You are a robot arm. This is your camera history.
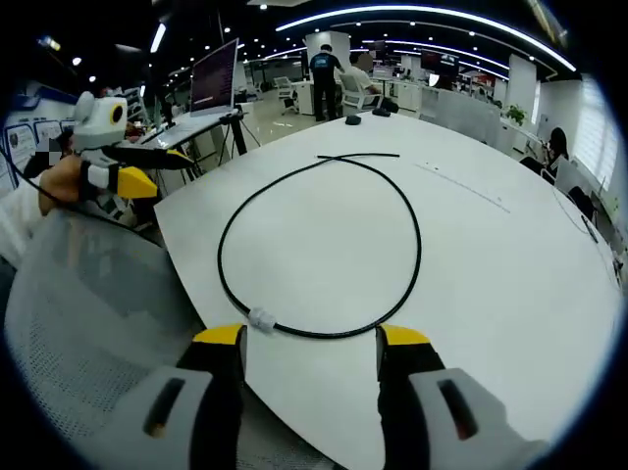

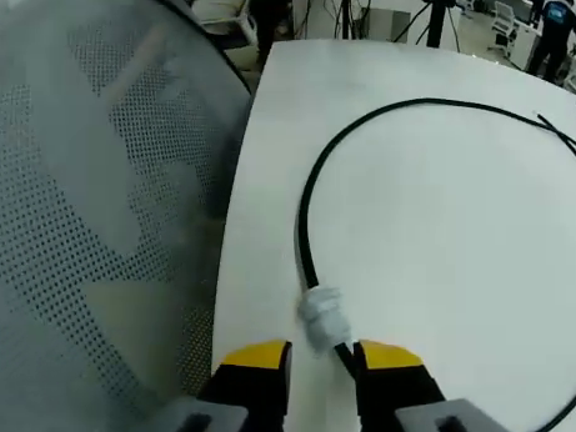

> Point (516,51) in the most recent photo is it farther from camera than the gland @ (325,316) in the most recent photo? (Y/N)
Y.
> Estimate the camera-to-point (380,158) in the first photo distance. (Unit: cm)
51.6
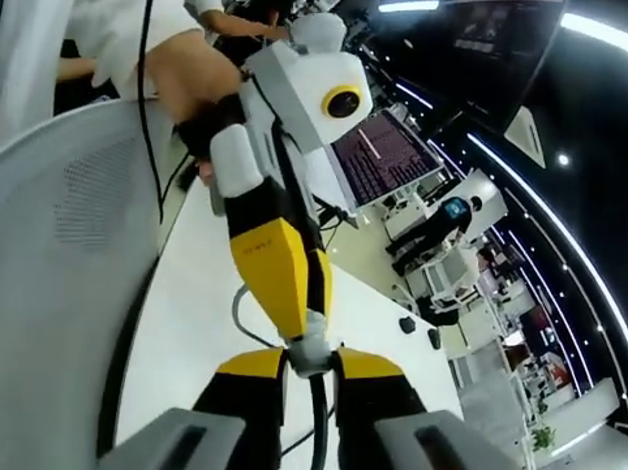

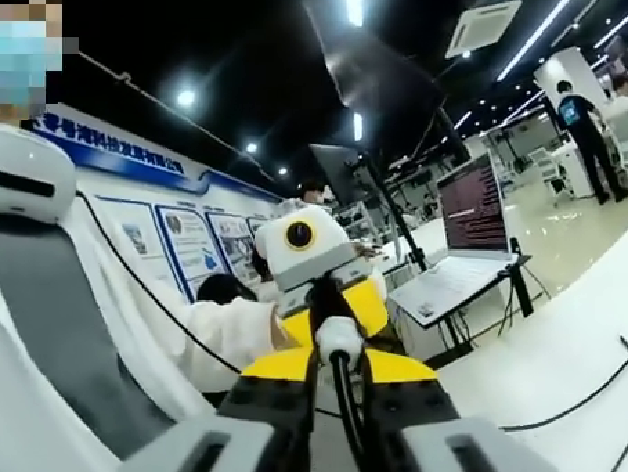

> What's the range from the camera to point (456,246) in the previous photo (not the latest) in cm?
290.6
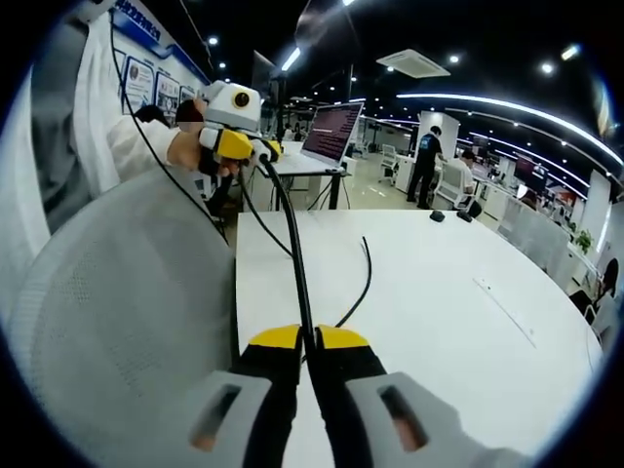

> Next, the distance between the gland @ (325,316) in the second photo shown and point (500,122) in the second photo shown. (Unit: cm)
32.1
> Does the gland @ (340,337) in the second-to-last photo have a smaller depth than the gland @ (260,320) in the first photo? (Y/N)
Y.
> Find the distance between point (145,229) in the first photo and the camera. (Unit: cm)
151.6
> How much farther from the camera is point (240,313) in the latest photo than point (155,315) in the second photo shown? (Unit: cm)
15.5
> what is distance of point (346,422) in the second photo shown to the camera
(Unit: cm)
10.3
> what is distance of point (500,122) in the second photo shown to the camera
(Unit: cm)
24.0
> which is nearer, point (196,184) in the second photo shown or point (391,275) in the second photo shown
point (391,275) in the second photo shown
